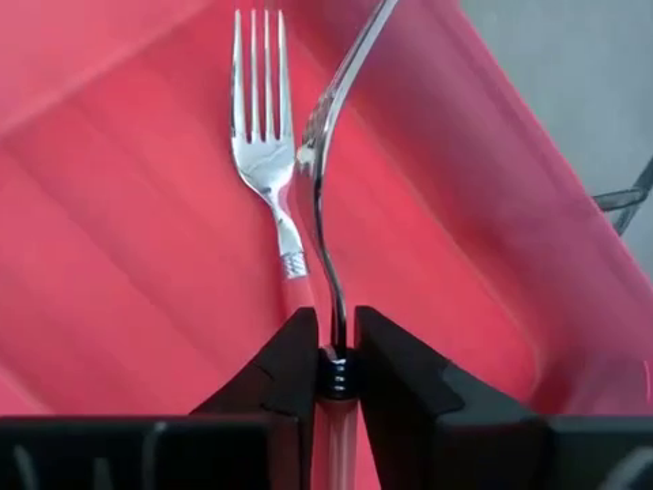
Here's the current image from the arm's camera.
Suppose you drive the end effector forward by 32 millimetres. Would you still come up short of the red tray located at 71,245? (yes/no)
yes
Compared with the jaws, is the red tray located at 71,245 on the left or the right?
I'd say left.
